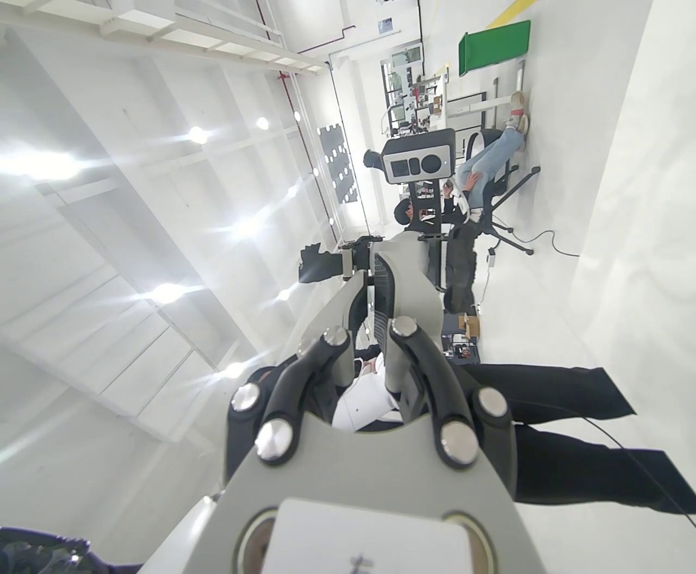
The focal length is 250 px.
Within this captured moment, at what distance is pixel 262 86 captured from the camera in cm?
499.1

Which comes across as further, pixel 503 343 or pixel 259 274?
pixel 259 274

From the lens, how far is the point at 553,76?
5.133 feet

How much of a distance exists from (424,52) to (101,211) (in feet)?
19.718

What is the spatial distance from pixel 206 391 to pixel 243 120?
15.526ft

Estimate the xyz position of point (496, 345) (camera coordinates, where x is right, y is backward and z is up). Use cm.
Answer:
(163.6, -309.2, -99.2)

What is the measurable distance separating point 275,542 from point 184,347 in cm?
446.5

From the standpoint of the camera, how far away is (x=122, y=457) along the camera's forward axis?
2780mm

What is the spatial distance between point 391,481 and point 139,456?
4.587 meters

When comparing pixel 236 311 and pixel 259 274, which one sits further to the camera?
pixel 259 274

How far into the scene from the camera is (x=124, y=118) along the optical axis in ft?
10.346

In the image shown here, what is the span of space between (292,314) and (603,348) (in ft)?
17.511

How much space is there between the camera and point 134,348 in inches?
119.05

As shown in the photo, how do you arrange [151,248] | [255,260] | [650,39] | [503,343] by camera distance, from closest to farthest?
[650,39]
[503,343]
[151,248]
[255,260]

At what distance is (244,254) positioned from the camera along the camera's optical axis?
442.0cm

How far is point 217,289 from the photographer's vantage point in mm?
3921

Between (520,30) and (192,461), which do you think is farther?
(192,461)

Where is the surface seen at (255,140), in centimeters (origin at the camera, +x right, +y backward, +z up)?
(-221.1, -472.5, 250.3)

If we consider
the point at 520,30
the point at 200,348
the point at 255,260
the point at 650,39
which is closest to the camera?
the point at 650,39

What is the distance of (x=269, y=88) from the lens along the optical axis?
16.872 feet

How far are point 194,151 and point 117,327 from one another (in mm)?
2766

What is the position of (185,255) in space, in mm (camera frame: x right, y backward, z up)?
(-2719, -3579, 197)

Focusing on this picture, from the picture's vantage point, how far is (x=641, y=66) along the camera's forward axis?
260 mm
